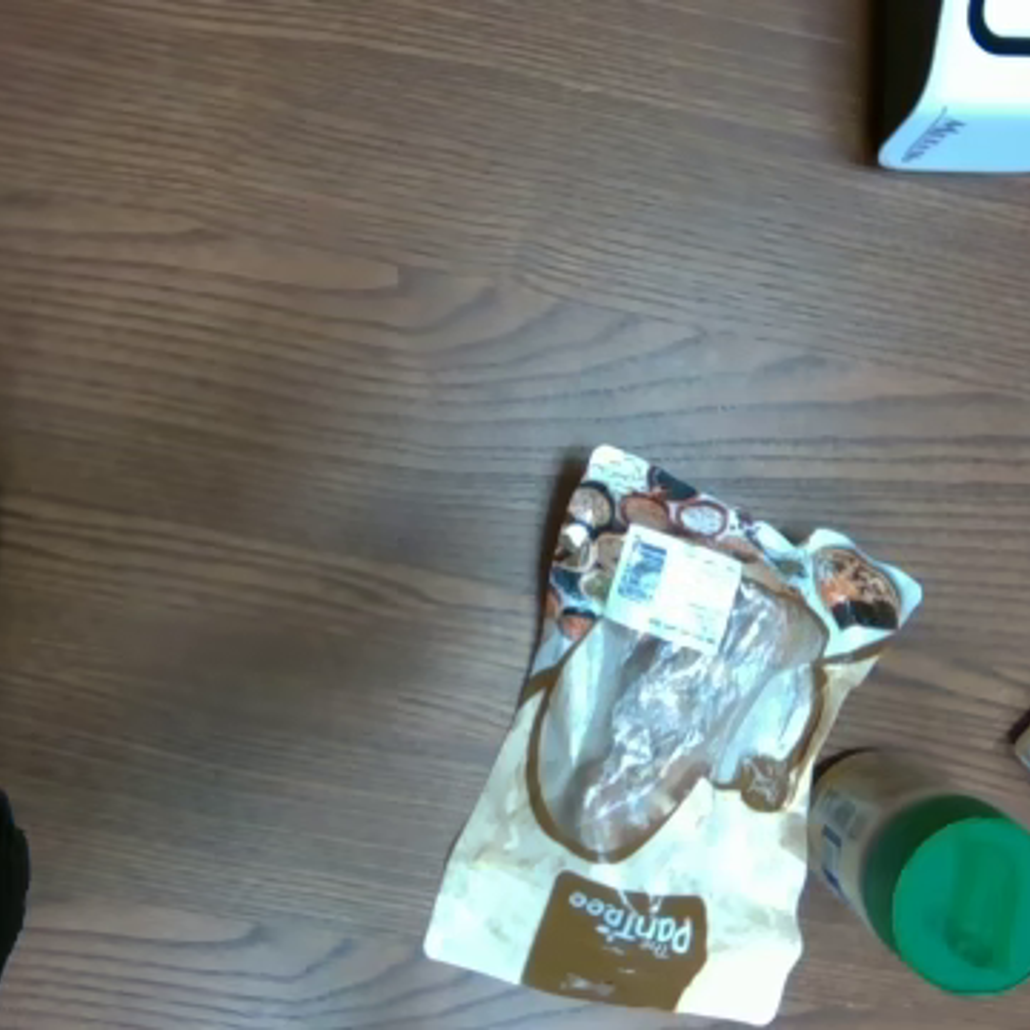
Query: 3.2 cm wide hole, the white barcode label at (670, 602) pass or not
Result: No.
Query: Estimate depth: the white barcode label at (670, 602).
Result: Approx. 14.5 in.
